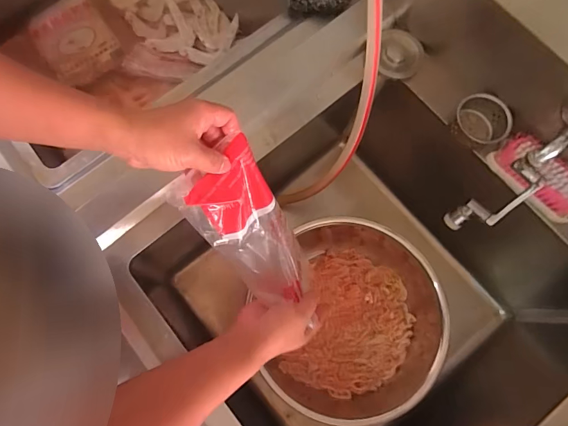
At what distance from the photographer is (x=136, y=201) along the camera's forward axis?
22.07 inches

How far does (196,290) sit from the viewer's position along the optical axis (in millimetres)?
811

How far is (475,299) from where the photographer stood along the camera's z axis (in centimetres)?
83.2

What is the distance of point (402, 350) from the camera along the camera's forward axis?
0.77 m

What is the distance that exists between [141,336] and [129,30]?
72.1 centimetres

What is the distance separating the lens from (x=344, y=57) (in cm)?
62.1

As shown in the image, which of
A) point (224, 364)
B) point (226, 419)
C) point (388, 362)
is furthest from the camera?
point (388, 362)

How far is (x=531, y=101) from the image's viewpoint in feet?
1.95

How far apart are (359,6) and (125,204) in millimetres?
471

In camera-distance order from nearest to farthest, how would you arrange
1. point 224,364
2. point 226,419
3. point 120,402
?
point 120,402
point 224,364
point 226,419

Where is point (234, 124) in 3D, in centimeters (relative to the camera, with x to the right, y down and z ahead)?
(-5.6, -9.6, 42.2)

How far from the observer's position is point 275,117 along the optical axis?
600 millimetres

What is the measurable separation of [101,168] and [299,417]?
23.50 inches

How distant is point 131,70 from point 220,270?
1.578 ft

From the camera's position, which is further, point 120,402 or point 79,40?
point 79,40

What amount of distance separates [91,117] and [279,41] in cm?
40.0

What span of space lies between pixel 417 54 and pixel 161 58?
1.763 feet

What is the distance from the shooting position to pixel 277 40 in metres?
0.64

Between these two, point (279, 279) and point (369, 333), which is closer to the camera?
point (279, 279)

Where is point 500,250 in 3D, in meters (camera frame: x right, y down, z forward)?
(0.436, 0.077, 0.845)

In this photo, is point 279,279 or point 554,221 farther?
point 554,221

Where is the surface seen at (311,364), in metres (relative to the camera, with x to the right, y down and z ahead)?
(0.050, 0.290, 0.749)

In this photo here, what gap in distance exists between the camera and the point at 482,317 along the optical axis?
32.33 inches
